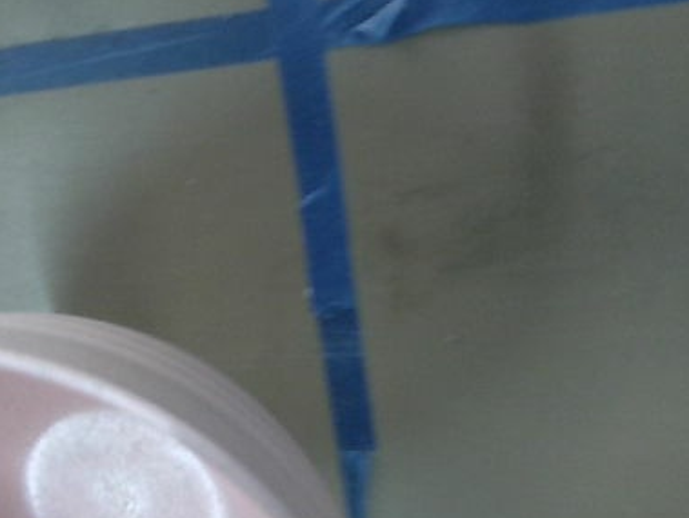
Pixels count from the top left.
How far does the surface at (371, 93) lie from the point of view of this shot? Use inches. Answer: 6.8in
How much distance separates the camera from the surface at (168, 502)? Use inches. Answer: 7.0in
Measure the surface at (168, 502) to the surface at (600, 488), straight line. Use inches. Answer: 4.0in
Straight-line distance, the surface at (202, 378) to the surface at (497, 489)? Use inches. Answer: 3.6in
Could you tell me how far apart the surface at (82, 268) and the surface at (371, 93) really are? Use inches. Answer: 3.1in
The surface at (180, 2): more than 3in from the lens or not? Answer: yes
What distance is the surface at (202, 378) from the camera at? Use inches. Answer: 6.0in
